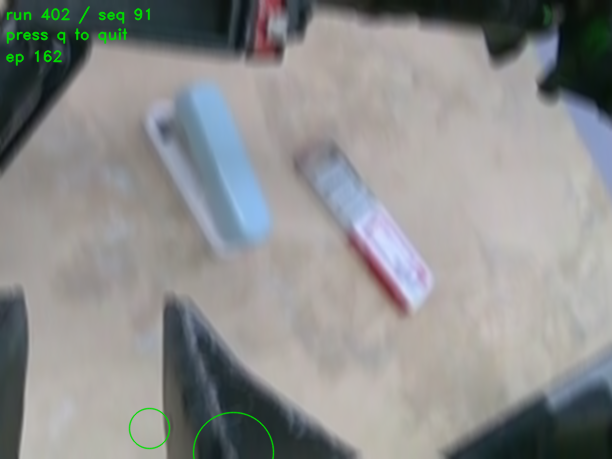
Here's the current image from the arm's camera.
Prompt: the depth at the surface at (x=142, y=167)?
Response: ~20.7 in

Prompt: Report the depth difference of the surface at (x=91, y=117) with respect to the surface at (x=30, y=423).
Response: ~3.4 in

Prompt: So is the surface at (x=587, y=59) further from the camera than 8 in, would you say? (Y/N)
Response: Y

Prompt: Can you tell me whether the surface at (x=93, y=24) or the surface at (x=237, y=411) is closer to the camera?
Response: the surface at (x=237, y=411)

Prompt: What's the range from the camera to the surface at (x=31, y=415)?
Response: ~16.7 in

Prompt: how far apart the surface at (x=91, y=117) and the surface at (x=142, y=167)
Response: ~1.8 in

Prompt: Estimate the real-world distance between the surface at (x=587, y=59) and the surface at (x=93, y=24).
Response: ~7.0 in

